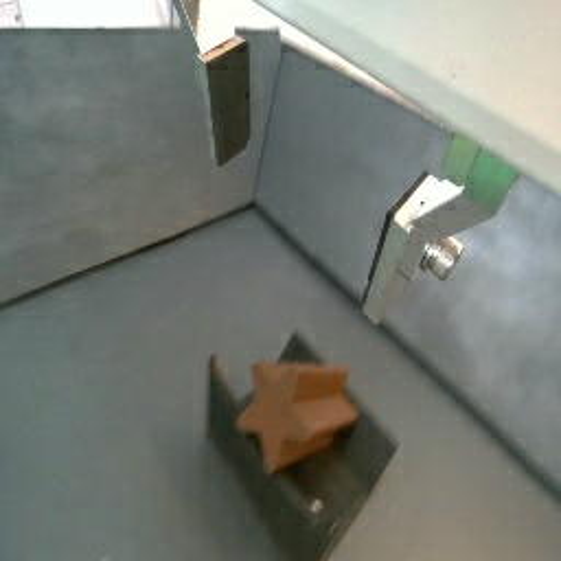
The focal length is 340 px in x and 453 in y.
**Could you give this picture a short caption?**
Orange star block in a dark holder

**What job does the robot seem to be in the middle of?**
Picking up or placing a star-shaped block

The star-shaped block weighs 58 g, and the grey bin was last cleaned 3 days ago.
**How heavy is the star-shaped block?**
The star-shaped block weighs 58 g.

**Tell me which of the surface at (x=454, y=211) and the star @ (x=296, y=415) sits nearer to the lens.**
the surface at (x=454, y=211)

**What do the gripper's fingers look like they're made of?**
Mostly metal

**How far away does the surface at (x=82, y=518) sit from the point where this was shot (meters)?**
about 0.245 meters

